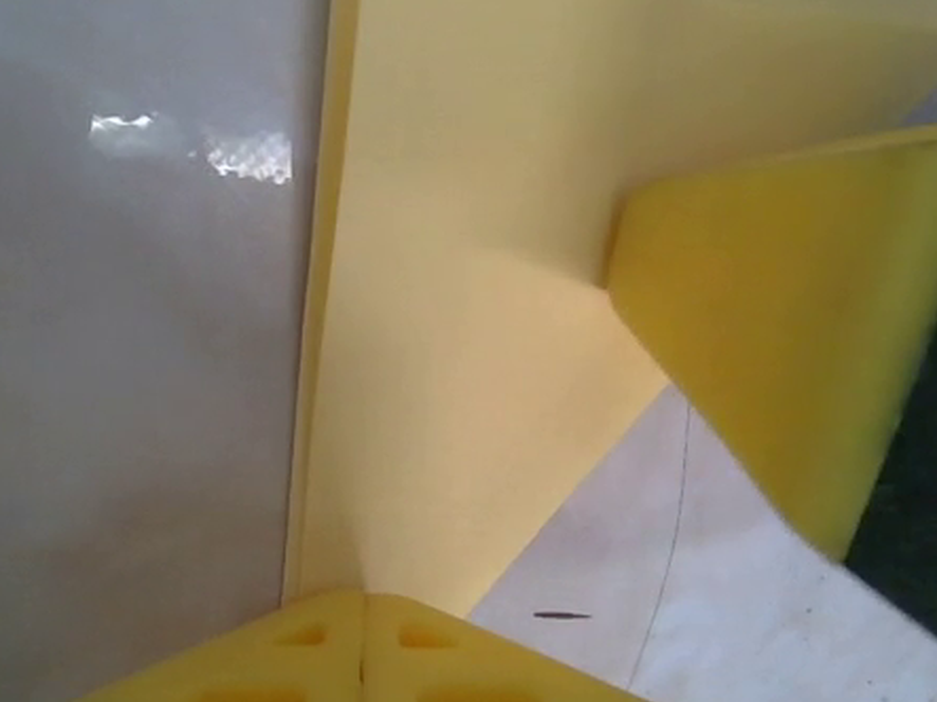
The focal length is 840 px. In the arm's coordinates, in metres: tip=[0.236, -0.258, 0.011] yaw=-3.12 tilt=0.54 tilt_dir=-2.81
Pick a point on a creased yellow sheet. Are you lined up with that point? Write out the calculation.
Creased yellow sheet: at (508, 87)
Spot straight below the gripper: (356, 628)
Offset right in the picture ≈ 0.017 m
Offset up in the picture ≈ 0.060 m
Picture right, in the arm's axes = (cos(yaw), sin(yaw)) = (cos(-3.12), sin(-3.12)) = (-1.000, -0.022)
Picture up, in the arm's axes = (-sin(yaw), cos(yaw)) = (0.022, -1.000)
Move = offset right · picture right + offset up · picture up = 0.017 · (-1.000, -0.022) + 0.060 · (0.022, -1.000) = (-0.016, -0.060) m
New position = tip + move = (0.236, -0.258) + (-0.016, -0.060) = (0.220, -0.318) m
Distance to move = √((-0.016)² + (-0.060)²) = 0.062 m
Lined up (within 0.02 m)? 0.062 ≥ 0.02, so no
